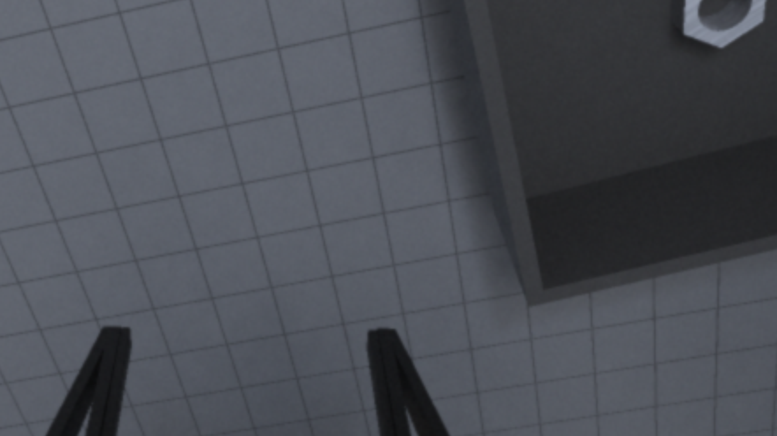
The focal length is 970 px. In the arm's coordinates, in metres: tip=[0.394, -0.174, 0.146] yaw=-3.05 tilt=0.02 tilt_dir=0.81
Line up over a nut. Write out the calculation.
Nut: pixel (732, 14)
Spot straight below the gripper: (257, 40)
Error right in the image ~ 0.122 m
Error up in the image ~ 0.011 m
Image right, in the arm's axes = (cos(yaw), sin(yaw)) = (cos(-3.05), sin(-3.05)) = (-0.996, -0.091)
Image up, in the arm's axes = (-sin(yaw), cos(yaw)) = (0.091, -0.996)
Move = error right * image right + error up * image up = 0.122 * (-0.996, -0.091) + 0.011 * (0.091, -0.996) = (-0.121, -0.022) m
Target = tip + move = (0.394, -0.174) + (-0.121, -0.022) = (0.273, -0.196) m
Length of the move = sqrt((-0.121)**2 + (-0.022)**2) = 0.123 m
Already lined up (within 0.02 m)? 0.123 >= 0.02, so no
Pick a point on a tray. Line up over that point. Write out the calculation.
Tray: pixel (603, 44)
Spot straight below the gripper: (257, 40)
Error right in the image ~ 0.092 m
Error up in the image ~ 0.001 m
Image right, in the arm's axes = (cos(yaw), sin(yaw)) = (cos(-3.05), sin(-3.05)) = (-0.996, -0.091)
Image up, in the arm's axes = (-sin(yaw), cos(yaw)) = (0.091, -0.996)
Move = error right * image right + error up * image up = 0.092 * (-0.996, -0.091) + 0.001 * (0.091, -0.996) = (-0.092, -0.009) m
Target = tip + move = (0.394, -0.174) + (-0.092, -0.009) = (0.302, -0.183) m
Length of the move = sqrt((-0.092)**2 + (-0.009)**2) = 0.092 m
Already lined up (within 0.02 m)? 0.092 >= 0.02, so no
